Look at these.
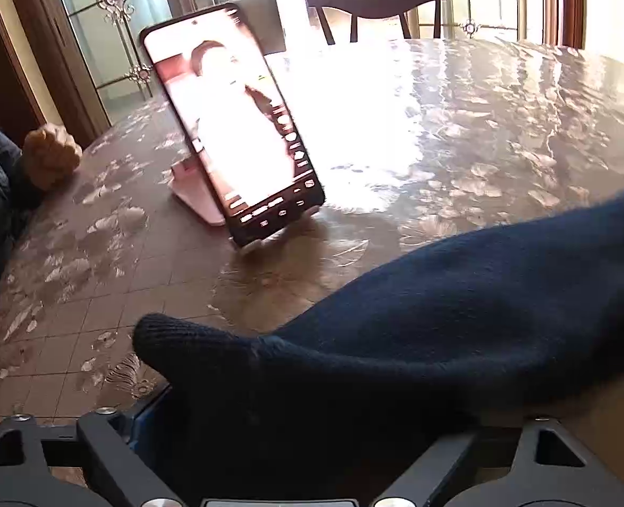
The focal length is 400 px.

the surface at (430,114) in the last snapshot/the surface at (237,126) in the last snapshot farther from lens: the surface at (430,114) in the last snapshot
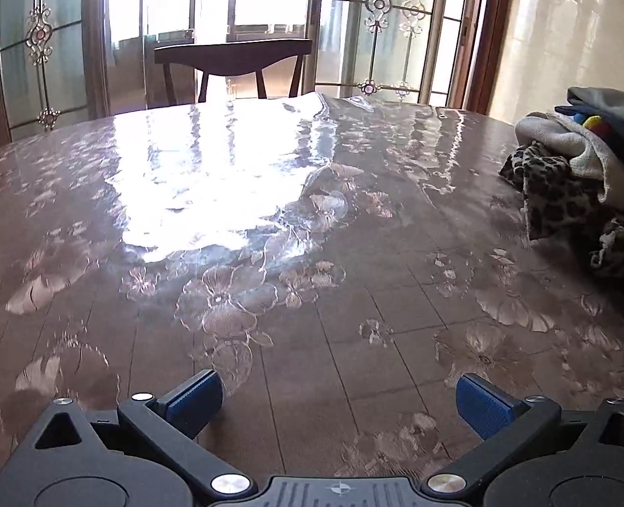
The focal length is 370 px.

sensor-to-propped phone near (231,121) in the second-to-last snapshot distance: 10 inches
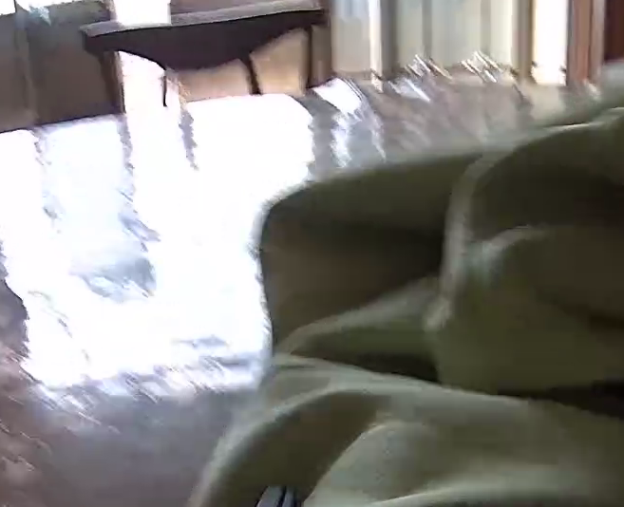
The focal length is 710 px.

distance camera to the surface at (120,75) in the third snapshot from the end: 95 inches
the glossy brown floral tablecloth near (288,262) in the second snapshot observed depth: 9 inches
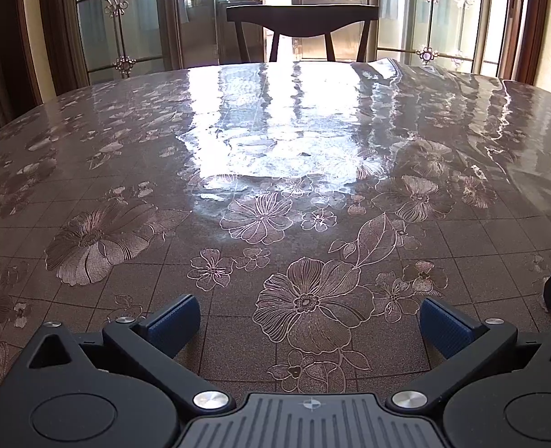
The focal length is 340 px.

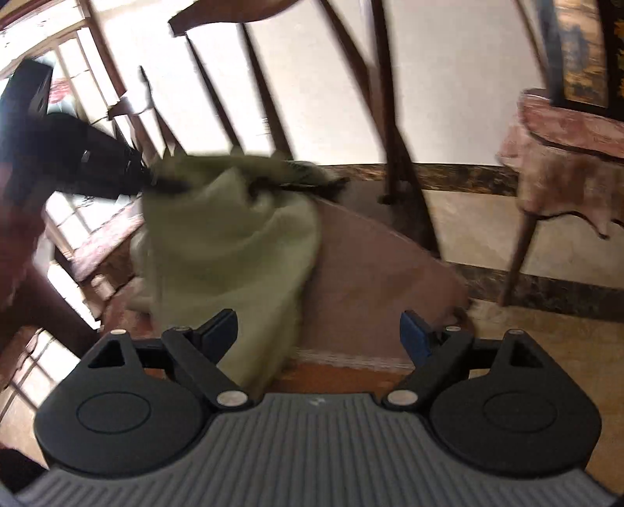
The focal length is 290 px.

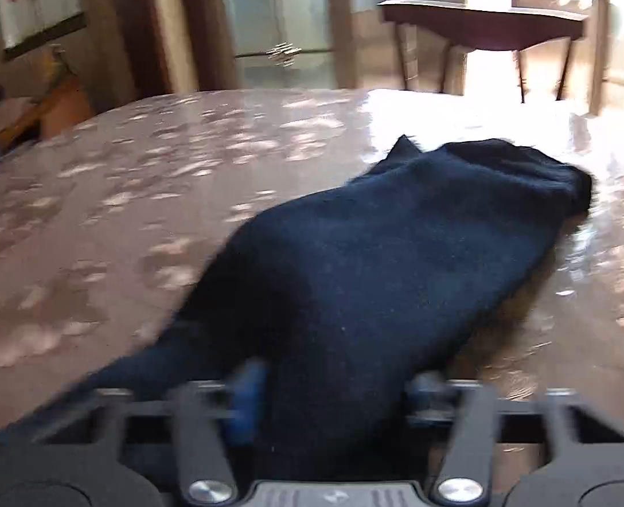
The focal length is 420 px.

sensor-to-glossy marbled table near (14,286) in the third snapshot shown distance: 17 inches
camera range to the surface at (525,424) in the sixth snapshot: 3 inches
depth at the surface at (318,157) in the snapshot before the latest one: 59 inches
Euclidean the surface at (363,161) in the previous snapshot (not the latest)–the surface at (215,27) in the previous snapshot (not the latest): 43 inches
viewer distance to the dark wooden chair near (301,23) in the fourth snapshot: 37 inches
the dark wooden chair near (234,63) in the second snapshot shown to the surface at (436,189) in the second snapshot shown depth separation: 26 inches
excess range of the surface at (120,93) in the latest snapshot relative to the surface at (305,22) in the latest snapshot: 15 inches
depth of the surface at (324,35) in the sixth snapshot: 92 inches
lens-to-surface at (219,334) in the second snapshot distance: 7 inches
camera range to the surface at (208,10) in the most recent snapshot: 98 inches
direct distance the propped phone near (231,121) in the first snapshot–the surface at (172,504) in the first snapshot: 10 inches
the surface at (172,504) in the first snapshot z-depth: 2 inches
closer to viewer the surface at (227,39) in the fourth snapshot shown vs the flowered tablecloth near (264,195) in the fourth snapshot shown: the flowered tablecloth near (264,195) in the fourth snapshot shown
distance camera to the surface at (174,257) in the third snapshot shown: 17 inches
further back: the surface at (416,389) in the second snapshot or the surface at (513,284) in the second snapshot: the surface at (513,284) in the second snapshot
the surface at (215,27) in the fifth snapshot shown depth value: 46 inches
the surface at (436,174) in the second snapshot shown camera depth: 14 inches
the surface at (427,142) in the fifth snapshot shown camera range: 44 inches
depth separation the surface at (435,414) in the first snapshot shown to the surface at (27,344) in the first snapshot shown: 6 inches
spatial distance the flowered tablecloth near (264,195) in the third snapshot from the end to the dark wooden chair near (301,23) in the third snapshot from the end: 37 inches
